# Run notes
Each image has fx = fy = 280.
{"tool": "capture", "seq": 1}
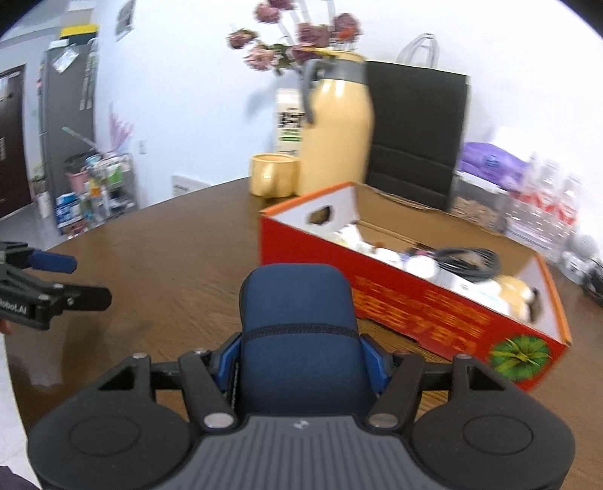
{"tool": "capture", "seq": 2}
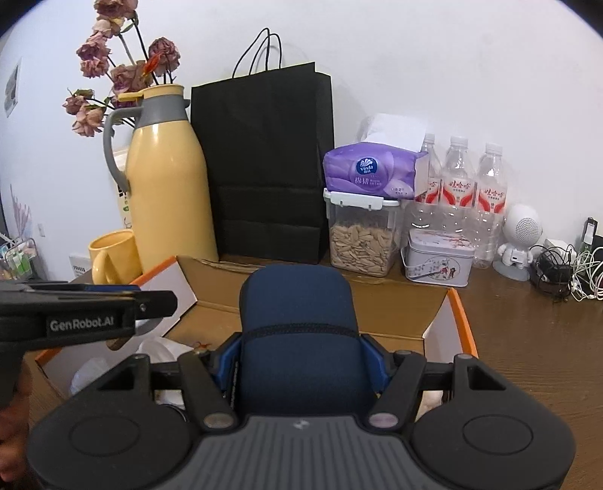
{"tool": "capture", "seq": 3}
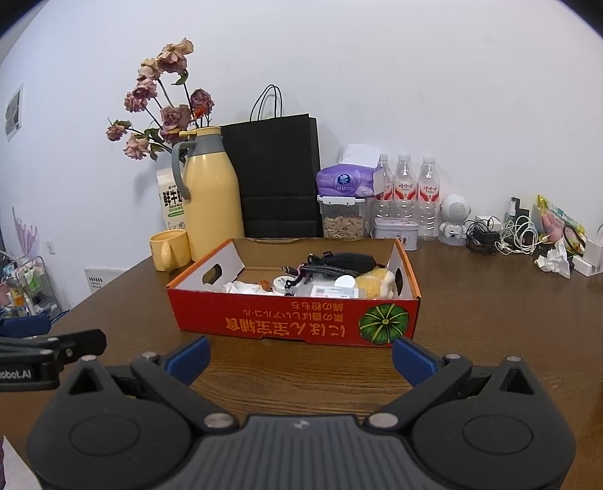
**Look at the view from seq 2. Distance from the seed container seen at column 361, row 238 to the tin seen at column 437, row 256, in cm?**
~11.8cm

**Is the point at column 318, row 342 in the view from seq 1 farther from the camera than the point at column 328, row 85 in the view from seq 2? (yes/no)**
no

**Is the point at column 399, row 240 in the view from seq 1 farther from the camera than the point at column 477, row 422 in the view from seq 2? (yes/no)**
yes

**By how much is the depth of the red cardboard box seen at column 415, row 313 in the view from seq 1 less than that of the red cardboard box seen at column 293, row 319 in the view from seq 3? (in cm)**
10.2cm

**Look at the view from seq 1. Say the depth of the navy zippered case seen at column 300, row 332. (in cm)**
~11.4cm

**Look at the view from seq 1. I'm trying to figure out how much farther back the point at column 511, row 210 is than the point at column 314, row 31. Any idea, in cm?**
~7.0cm

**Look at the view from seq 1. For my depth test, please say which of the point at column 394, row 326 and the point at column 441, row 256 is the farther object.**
the point at column 441, row 256

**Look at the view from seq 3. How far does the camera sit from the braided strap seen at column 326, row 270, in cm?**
~38.6cm

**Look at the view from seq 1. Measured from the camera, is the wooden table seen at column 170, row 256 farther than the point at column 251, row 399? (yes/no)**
yes

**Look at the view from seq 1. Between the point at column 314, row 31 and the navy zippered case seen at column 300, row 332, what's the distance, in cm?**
~59.8cm

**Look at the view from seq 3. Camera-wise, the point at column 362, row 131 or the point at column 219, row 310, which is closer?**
the point at column 219, row 310

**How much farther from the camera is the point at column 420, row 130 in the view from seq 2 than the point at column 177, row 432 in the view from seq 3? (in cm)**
31.7cm

